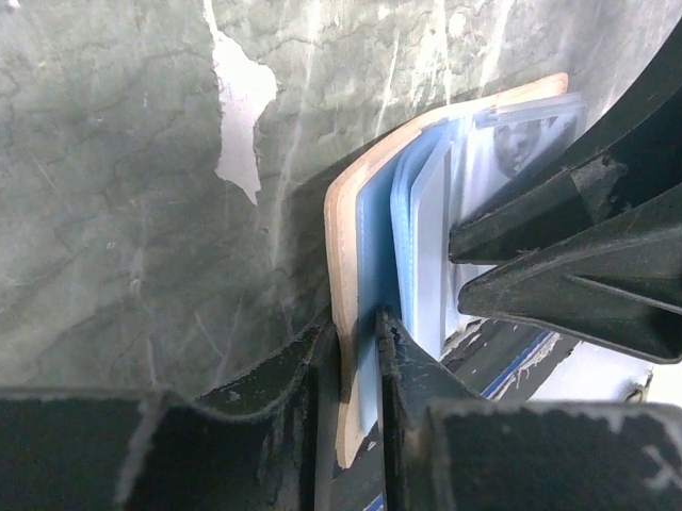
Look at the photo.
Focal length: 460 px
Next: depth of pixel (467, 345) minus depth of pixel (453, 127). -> Estimated 0.076 m.
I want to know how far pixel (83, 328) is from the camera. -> 0.105 m from the camera.
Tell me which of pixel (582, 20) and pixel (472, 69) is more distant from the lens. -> I think pixel (582, 20).
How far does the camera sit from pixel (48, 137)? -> Estimated at 0.089 m.
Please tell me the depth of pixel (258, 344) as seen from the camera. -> 0.140 m.
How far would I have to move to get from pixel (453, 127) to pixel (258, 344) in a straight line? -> Just about 0.096 m.
